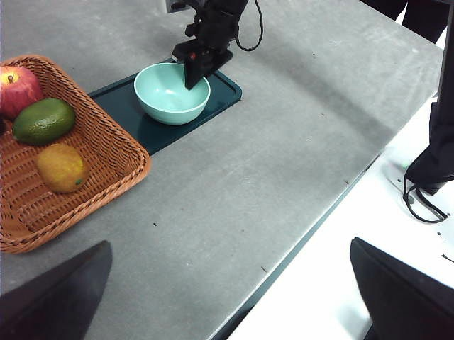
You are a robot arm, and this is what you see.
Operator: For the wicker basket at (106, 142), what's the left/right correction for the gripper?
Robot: 17.8 cm left
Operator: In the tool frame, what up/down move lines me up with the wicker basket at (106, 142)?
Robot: 5.2 cm down
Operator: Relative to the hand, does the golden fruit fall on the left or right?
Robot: left
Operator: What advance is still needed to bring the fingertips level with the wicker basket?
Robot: 33.4 cm
